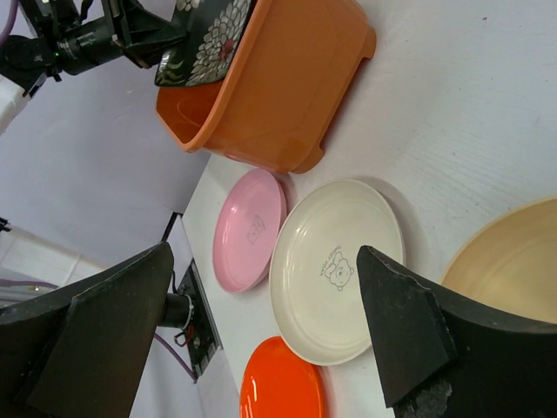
[INFO] sideways offset of the cream plate at (335,270) from fingertips: Right by 3 inches
[INFO] Euclidean distance to the bin at (287,86) from fingertips: 11 inches
[INFO] jaw tips to the cream plate at (335,270) forward along the gripper's pointing direction: 4 inches
